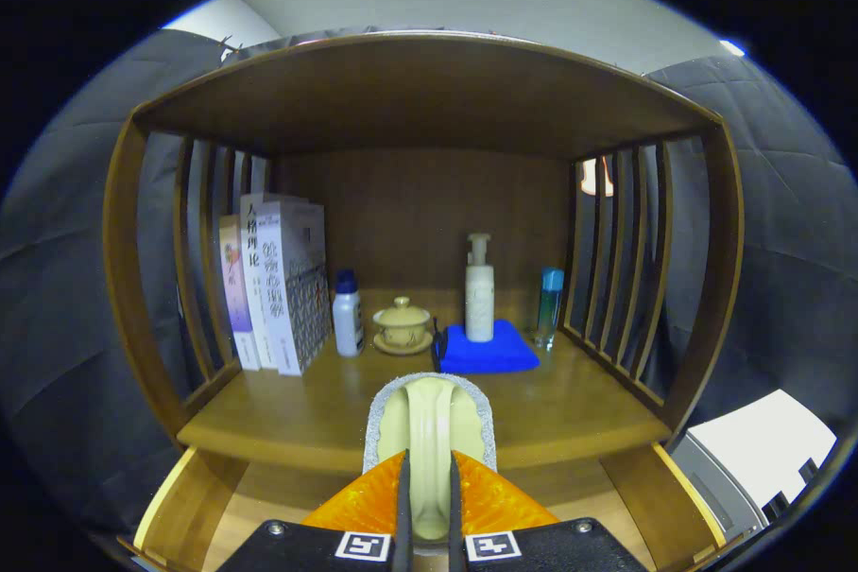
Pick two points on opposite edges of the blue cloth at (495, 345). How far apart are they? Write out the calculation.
Actual size ≈ 12.1 cm
Endpoints: (446, 347), (528, 345)
Size in the image = √((528 - 446)² + (347 - 345)²) = 82 px
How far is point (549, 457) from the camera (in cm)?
24.2
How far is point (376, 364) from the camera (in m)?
0.419
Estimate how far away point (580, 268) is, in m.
0.483
